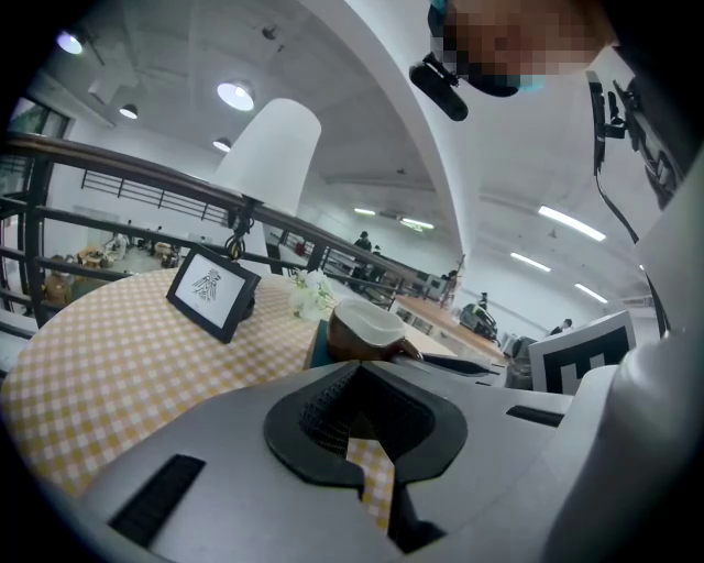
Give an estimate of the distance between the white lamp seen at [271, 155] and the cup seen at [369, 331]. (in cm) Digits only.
26
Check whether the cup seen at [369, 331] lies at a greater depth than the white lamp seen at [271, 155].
No
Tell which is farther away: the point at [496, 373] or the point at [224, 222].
point at [224, 222]
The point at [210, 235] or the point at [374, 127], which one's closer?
point at [374, 127]
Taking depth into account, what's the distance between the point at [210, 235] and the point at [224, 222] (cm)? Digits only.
69
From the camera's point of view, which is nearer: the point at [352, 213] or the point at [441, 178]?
point at [441, 178]
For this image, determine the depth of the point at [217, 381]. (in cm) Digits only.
14
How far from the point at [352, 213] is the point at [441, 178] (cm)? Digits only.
441
